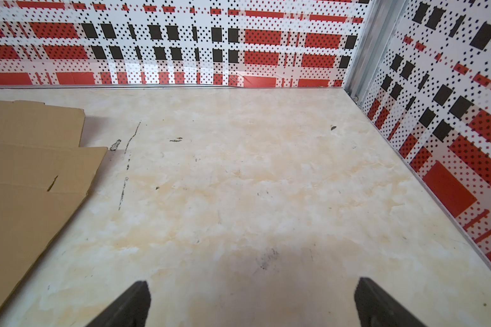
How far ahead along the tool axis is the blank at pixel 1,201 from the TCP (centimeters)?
Close to 12 centimeters.

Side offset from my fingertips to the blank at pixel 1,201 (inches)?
10 inches left, approximately.

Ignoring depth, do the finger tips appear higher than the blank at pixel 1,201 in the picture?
No.

